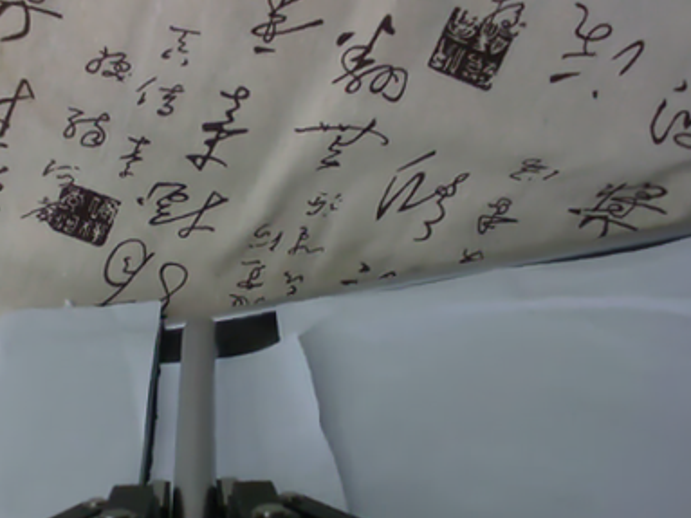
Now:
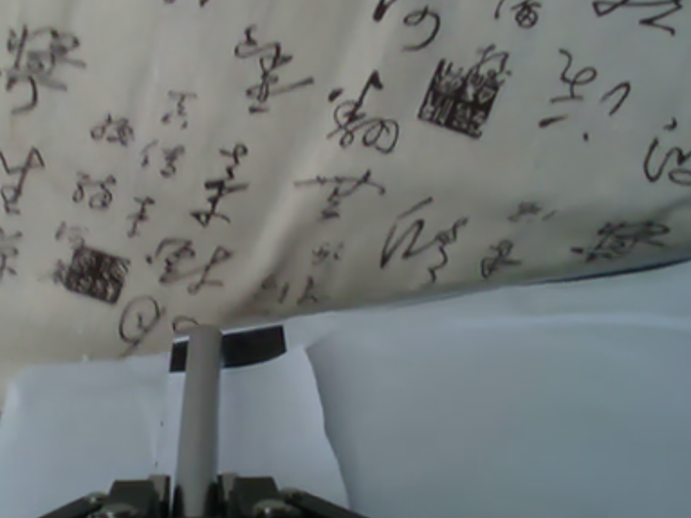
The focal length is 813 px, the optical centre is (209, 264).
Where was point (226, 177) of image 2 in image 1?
[225, 120]
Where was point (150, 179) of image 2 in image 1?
[146, 118]
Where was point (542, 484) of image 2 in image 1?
[539, 445]
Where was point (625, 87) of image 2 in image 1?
[638, 46]
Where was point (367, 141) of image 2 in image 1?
[374, 88]
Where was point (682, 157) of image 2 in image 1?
[689, 121]
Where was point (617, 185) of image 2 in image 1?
[622, 145]
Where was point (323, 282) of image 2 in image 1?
[318, 233]
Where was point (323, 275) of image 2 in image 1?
[318, 225]
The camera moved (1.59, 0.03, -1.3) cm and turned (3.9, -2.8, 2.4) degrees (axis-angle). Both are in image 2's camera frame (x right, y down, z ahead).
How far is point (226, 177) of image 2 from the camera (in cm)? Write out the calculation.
Same point in image 1: (225, 120)
Lens distortion: small
With the camera's turn undone = (225, 120) rotated by (-3.9, 2.8, -2.4) degrees = (260, 175)
Disparity in x = 260 − 226 = 34 px
Pixels from centre = 260 − 209 = 51 px
Depth = (focal length × move right − pixels from centre × move ahead) / disparity = (813 × 1.59 − 51 × (-1.3)) / 34 = (1292.67 − (-66.3)) / 34 = 1358.97 / 34 = 40.0 cm
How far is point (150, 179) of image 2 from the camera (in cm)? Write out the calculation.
Same point in image 1: (146, 118)
Lens distortion: small
With the camera's turn undone = (146, 118) rotated by (-3.9, 2.8, -2.4) degrees = (181, 177)
Disparity in x = 181 − 150 = 31 px
Pixels from centre = 181 − 209 = -28 px
Depth = (focal length × move right − pixels from centre × move ahead) / disparity = (813 × 1.59 − (-28) × (-1.3)) / 31 = (1292.67 − 36.4) / 31 = 1256.27 / 31 = 40.5 cm
